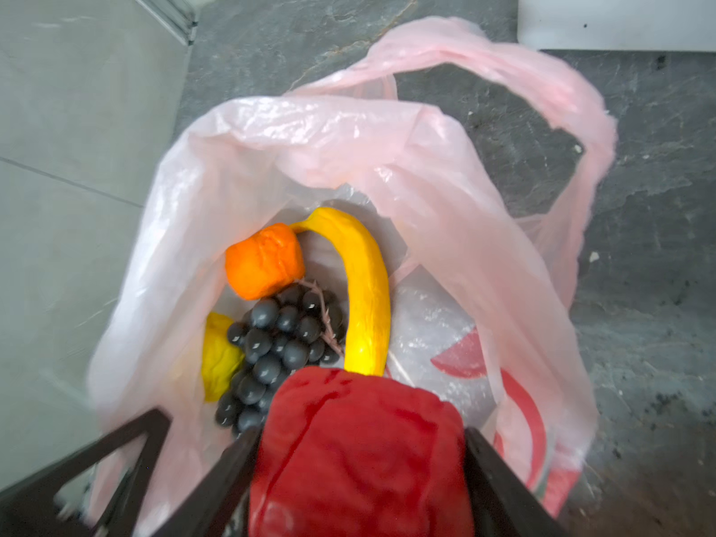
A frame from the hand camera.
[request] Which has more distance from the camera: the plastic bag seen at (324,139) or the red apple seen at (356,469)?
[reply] The plastic bag
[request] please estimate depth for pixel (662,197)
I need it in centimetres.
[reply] 17.7 centimetres
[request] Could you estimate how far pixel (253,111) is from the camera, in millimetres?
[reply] 110 millimetres
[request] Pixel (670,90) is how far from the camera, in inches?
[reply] 7.2 inches
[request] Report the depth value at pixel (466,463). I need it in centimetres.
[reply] 8.3 centimetres
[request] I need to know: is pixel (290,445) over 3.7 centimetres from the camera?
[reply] Yes
